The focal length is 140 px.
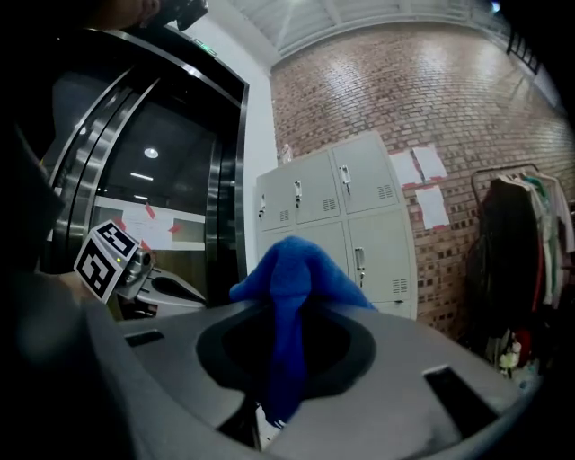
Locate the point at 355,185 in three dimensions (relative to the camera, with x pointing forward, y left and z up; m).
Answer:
(0.636, -0.341, 0.217)

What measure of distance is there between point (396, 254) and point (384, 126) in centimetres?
113.5

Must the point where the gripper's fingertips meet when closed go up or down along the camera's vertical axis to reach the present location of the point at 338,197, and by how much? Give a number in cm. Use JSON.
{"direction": "up", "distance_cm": 21.5}

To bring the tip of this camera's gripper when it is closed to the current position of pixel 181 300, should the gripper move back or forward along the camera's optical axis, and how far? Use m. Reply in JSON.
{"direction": "forward", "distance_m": 0.042}

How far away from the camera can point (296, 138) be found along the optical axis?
1378mm

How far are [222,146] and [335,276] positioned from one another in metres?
1.397

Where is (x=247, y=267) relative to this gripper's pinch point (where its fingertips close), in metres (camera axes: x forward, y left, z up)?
(0.770, 0.270, -0.213)

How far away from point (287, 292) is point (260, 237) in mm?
885

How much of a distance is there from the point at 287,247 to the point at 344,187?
2.244 ft

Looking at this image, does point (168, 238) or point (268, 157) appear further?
point (268, 157)

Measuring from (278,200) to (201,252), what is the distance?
624 mm

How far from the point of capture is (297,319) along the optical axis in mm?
85

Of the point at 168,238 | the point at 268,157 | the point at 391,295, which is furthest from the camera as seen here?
the point at 268,157

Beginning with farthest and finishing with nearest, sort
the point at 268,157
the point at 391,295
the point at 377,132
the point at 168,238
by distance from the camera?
the point at 268,157 > the point at 168,238 > the point at 377,132 > the point at 391,295

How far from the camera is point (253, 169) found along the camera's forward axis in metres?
1.070

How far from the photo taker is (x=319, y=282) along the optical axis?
8.9 cm

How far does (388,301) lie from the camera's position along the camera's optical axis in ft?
1.616

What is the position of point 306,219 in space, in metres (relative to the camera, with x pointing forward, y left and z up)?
(0.768, -0.104, 0.048)

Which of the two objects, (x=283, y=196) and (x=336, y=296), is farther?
(x=283, y=196)

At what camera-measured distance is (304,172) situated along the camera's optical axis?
0.807 meters

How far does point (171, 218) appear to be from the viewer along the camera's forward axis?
0.679 m

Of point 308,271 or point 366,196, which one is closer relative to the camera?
point 308,271

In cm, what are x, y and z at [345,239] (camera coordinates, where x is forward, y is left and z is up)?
(64.0, -28.1, -5.6)

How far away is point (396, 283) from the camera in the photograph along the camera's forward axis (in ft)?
1.599

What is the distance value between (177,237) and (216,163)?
0.681m

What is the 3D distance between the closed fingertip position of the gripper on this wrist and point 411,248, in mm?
658

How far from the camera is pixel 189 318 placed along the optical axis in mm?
52
